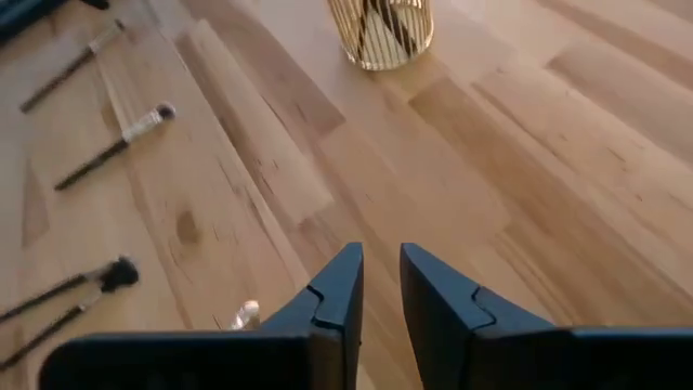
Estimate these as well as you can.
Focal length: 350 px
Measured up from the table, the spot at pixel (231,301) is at 0 mm.
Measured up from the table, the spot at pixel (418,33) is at 16 mm.
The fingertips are 113 mm off the table.
